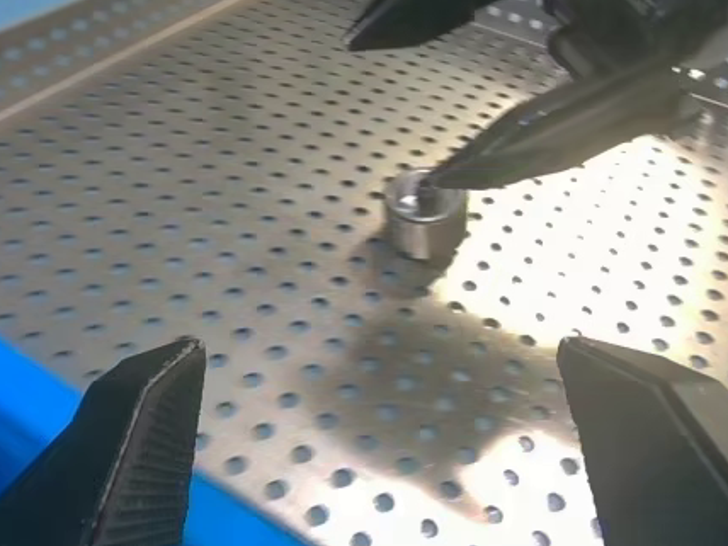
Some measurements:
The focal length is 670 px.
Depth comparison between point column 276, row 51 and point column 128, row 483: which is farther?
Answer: Point column 276, row 51.
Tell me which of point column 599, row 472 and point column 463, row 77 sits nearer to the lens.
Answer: Point column 599, row 472.
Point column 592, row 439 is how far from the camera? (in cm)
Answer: 9.6 centimetres.
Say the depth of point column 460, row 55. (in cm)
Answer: 44.2 centimetres.
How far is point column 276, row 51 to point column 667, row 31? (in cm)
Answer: 27.1 centimetres.
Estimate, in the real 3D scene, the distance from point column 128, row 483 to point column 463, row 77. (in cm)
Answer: 38.8 centimetres.
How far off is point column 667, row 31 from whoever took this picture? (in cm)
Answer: 20.2 centimetres.
